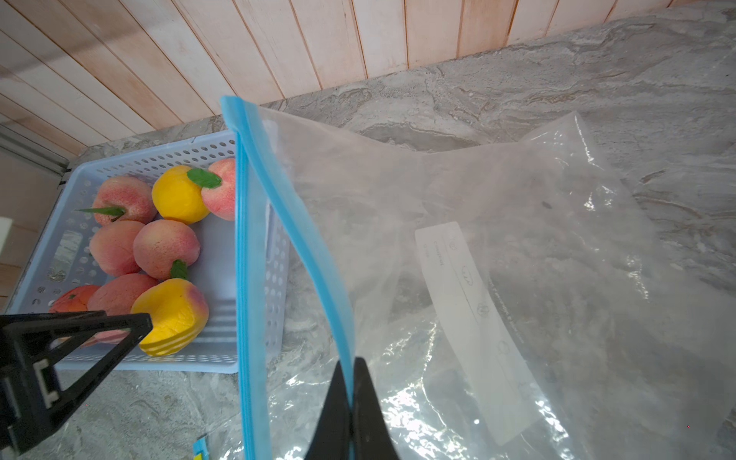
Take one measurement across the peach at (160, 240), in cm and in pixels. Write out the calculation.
Real size ≈ 5.4 cm
Edge pixels: (150, 223), (174, 261)
Size in the image = √((174 - 150)² + (261 - 223)²) = 45 px
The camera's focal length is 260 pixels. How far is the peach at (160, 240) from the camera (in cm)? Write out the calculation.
Distance = focal length × real size / size in the image = 260 × 5.4 / 45 = 31.2 cm
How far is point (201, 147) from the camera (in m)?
0.355
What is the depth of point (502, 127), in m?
0.326
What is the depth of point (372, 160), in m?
0.360
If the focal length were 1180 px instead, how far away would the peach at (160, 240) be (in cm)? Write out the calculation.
Distance = focal length × real size / size in the image = 1180 × 5.4 / 45 = 141.6 cm
